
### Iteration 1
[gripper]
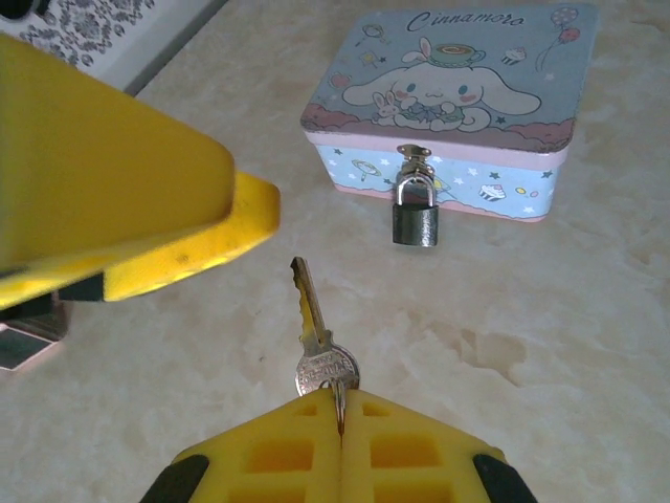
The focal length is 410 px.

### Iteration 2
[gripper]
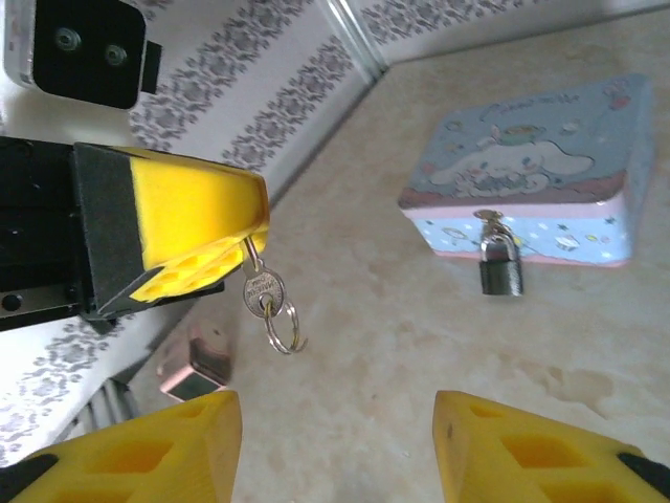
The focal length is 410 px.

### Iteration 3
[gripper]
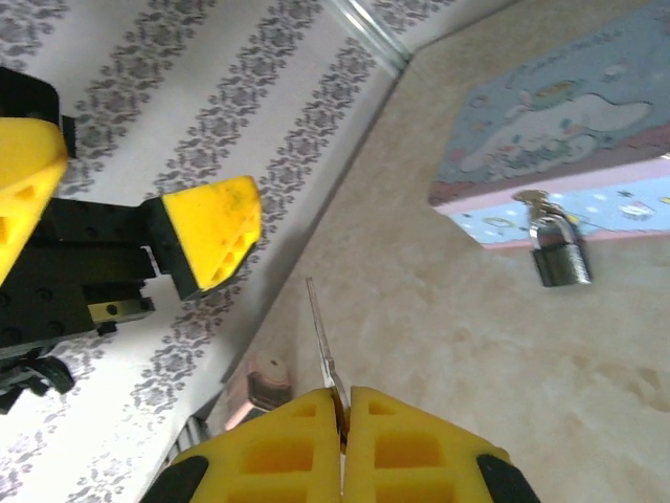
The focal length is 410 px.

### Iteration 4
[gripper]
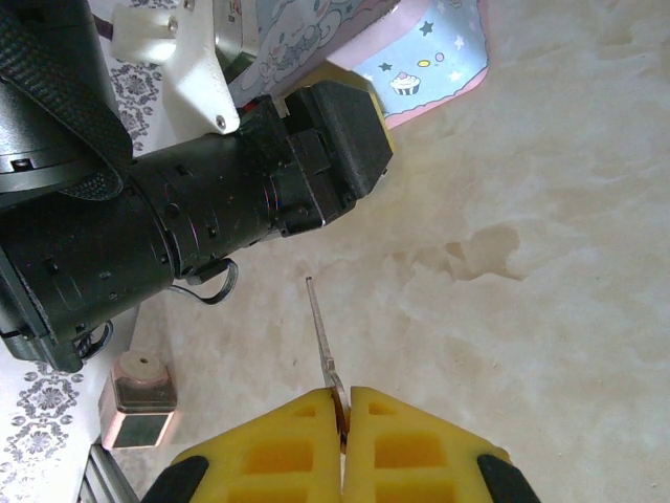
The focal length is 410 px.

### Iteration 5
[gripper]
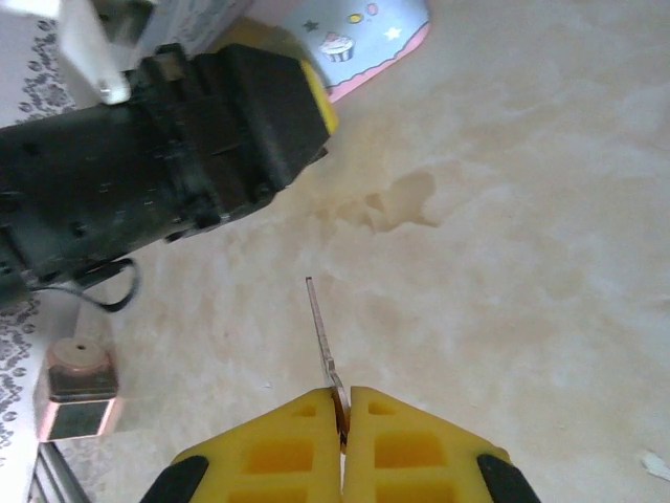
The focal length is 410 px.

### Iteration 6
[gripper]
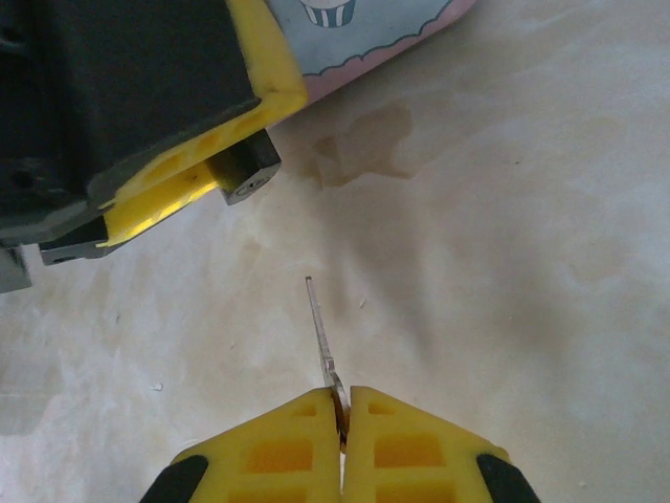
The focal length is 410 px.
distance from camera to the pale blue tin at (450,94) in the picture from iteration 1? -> ~0.263 m.
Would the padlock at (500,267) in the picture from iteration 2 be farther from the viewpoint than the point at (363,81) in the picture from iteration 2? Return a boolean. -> False
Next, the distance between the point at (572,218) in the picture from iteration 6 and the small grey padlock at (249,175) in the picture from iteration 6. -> ~0.081 m.
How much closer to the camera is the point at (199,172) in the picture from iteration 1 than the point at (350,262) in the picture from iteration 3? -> 0.458 m.
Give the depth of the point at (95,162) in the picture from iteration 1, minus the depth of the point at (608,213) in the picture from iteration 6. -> -0.027 m.
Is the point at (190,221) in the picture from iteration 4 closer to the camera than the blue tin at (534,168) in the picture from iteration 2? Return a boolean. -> True
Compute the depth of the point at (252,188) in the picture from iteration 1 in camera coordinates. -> ~0.123 m.
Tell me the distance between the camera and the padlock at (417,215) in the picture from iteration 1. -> ~0.284 m.
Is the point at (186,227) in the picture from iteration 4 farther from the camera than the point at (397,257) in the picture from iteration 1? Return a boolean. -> False
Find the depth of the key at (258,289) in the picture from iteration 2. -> ~0.135 m.
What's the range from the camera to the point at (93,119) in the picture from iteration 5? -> ~0.139 m.
